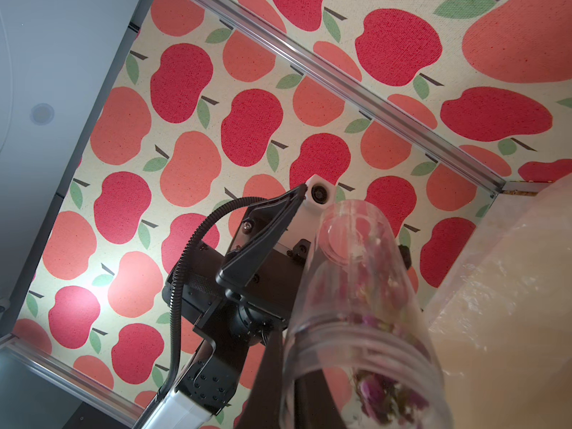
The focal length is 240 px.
**Question:** In this picture, how far from the camera is the surface at (364, 33)?
**Answer:** That's 427 mm.

**Question:** please estimate depth for the surface at (536, 24)
**Answer:** Looks like 262 mm.

**Question:** Guess how far the surface at (561, 371) is from the lens.
**Answer:** About 170 mm from the camera.

**Question:** Do you think the surface at (209, 336) or the surface at (400, 227) is closer to the camera?
**Answer:** The surface at (209, 336), it seems.

**Question:** what depth is the surface at (287, 34) at
**Answer:** 568 mm or so.

